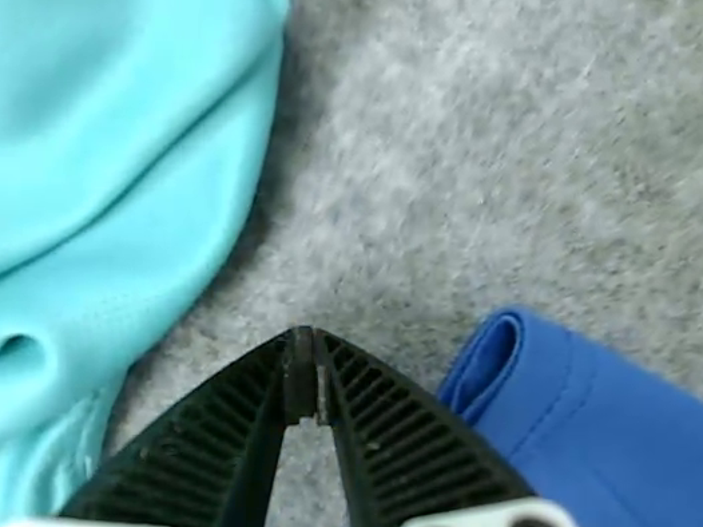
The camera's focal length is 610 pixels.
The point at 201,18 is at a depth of 3.3 inches.
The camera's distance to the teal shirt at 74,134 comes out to 3.7 inches.
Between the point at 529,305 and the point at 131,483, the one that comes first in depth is the point at 131,483.
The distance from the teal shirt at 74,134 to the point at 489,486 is 3.2 inches.
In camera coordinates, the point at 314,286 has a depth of 4.7 inches.
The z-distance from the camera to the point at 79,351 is 3.8 inches.
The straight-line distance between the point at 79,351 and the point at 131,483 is 0.9 inches.
